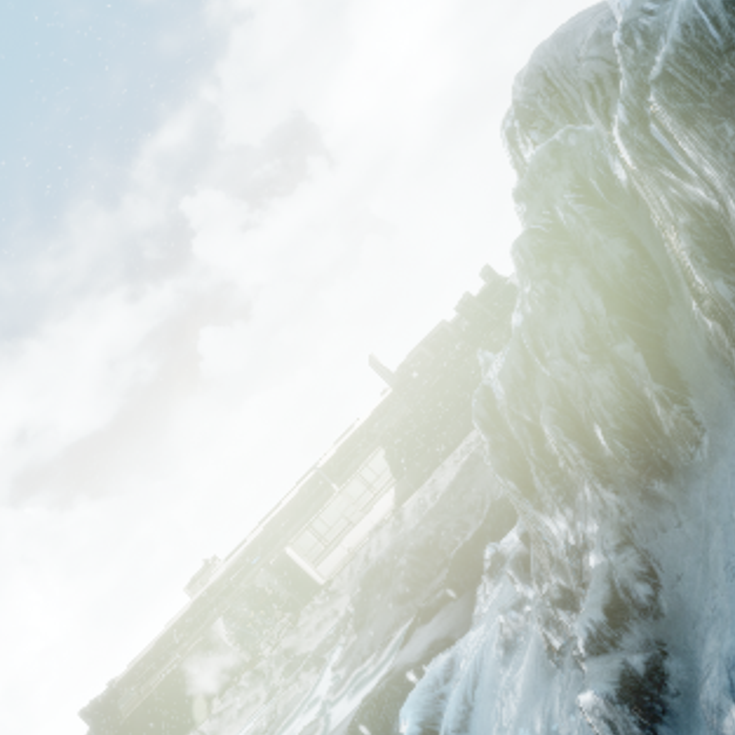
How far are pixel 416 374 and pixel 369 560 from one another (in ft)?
35.3

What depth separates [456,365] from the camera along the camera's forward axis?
39352mm

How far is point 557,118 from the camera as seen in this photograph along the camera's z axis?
822cm

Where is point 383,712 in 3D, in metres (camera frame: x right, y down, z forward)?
(0.25, 5.98, 12.71)

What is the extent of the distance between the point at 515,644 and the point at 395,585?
40.7 ft

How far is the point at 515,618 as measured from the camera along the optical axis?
911cm

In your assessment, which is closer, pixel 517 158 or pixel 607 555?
pixel 607 555

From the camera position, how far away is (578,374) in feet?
20.8

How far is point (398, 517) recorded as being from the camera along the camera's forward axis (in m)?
34.1

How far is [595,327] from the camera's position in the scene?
20.6 ft

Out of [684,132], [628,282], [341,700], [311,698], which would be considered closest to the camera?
[684,132]

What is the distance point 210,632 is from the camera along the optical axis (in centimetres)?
3627

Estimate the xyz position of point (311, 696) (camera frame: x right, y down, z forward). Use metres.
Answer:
(-1.85, 10.55, 23.36)

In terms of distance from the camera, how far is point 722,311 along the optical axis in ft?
17.4

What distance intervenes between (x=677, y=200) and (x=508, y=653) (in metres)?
6.10

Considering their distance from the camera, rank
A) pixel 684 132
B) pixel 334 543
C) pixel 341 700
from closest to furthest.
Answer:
pixel 684 132 < pixel 341 700 < pixel 334 543

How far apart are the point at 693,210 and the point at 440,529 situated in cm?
1713

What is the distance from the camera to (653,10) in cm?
521

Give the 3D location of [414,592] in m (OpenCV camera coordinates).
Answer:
(1.22, 6.18, 20.29)

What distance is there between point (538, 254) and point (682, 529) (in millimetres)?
2725

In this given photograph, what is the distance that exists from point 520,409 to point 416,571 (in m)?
14.7

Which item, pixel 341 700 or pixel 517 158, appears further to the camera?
pixel 341 700
